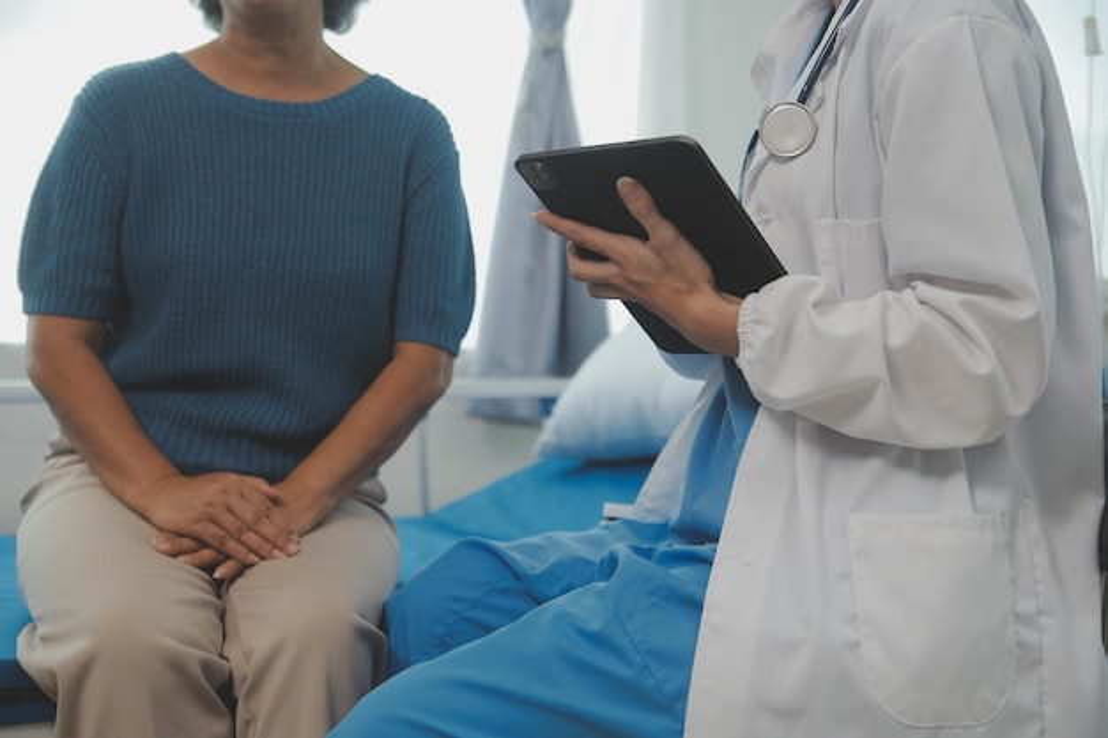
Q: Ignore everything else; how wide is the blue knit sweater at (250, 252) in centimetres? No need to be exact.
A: Roughly 51 centimeters.
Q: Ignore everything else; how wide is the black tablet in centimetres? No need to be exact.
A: Roughly 16 centimeters.
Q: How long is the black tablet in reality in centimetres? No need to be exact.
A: It comes to about 26 centimeters.
